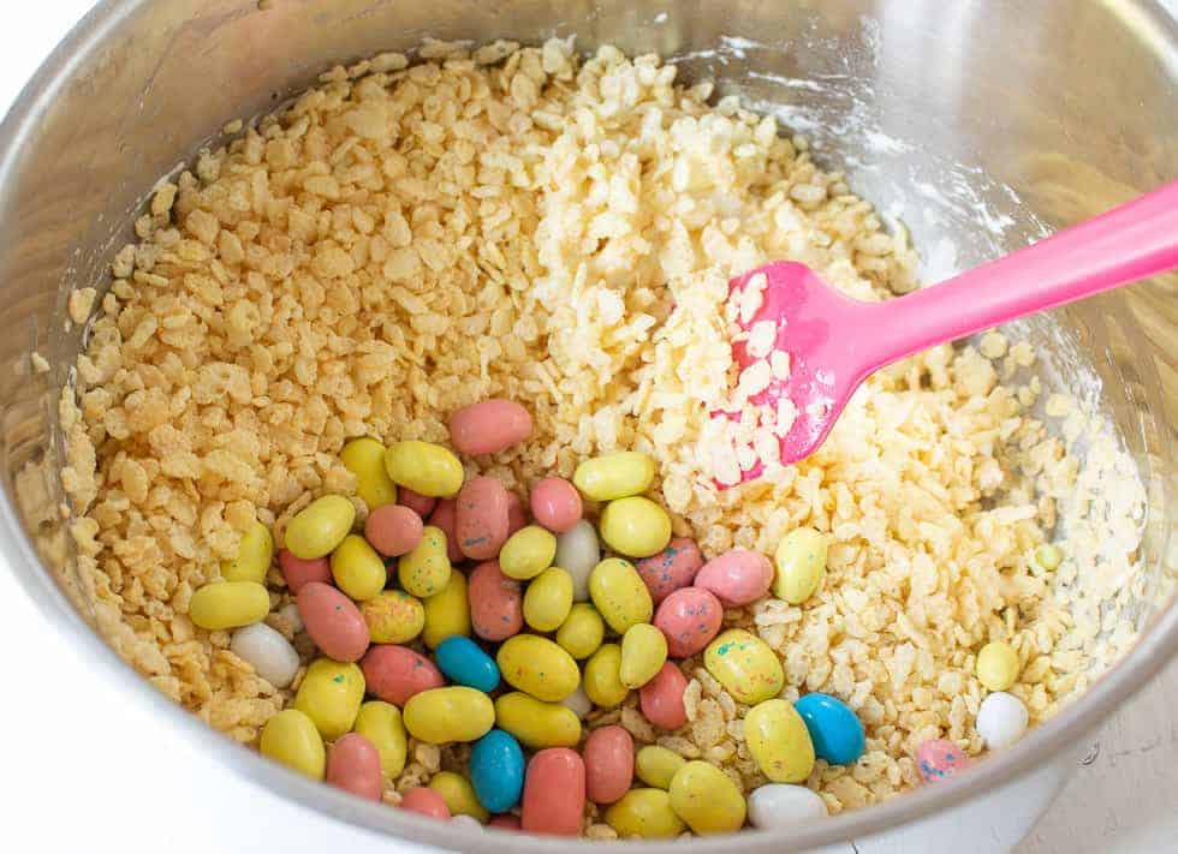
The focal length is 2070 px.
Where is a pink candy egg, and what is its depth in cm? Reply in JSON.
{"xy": [481, 518], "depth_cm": 44.8}
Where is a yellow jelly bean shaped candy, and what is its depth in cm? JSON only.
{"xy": [448, 715], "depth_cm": 42.1}
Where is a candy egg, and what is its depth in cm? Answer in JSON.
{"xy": [744, 667], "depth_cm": 43.6}
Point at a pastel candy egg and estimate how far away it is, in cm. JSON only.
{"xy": [497, 770], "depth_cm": 41.9}
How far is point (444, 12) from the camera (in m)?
0.471
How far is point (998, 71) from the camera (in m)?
0.457
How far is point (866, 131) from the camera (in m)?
0.490
